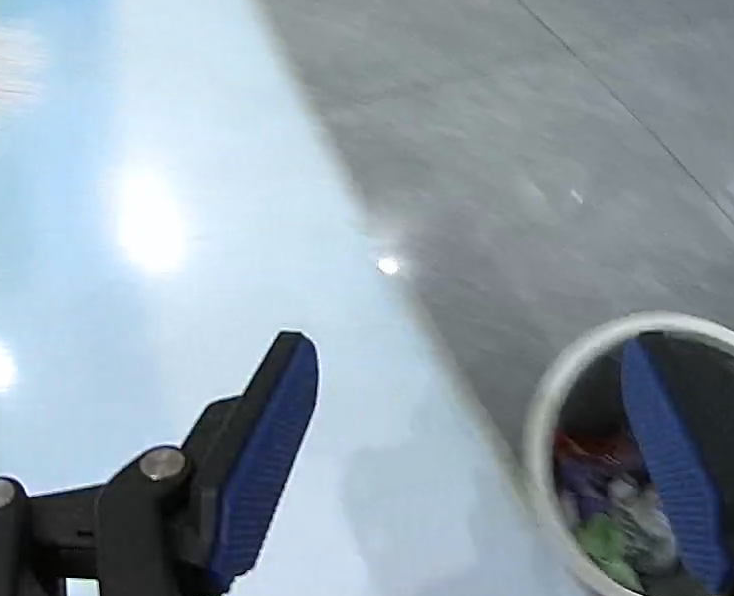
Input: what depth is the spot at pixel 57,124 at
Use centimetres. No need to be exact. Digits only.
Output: 28
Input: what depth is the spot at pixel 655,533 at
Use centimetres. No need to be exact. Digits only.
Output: 51
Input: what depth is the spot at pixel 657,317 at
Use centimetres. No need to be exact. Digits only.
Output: 46
